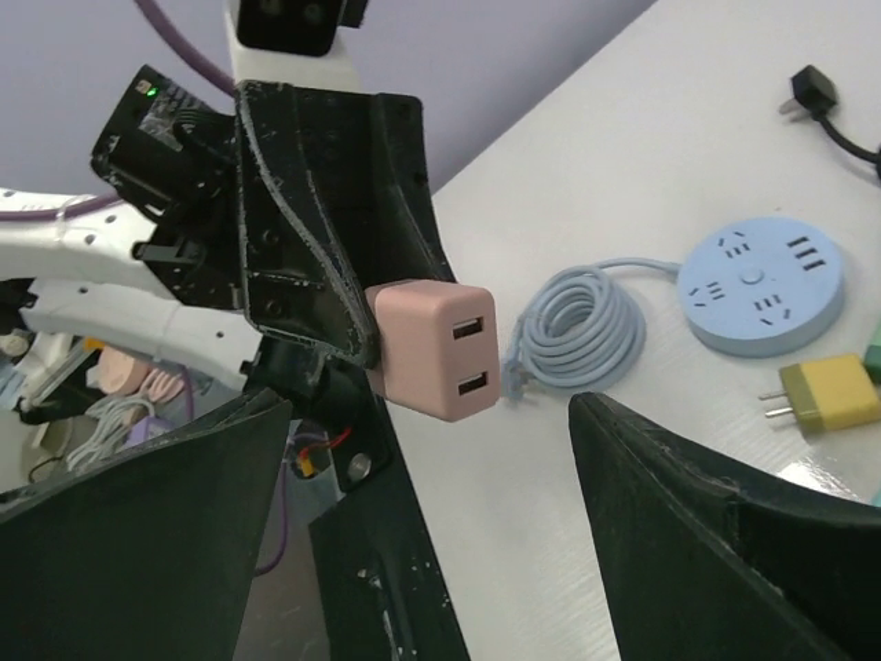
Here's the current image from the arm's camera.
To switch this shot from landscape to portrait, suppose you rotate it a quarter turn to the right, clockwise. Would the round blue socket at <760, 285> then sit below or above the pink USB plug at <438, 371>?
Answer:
Below
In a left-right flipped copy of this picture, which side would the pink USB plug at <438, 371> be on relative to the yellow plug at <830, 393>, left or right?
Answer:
Right
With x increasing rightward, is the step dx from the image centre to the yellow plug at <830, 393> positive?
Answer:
Yes
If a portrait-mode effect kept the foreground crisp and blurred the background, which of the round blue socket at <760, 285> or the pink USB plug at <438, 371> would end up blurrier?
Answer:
The round blue socket
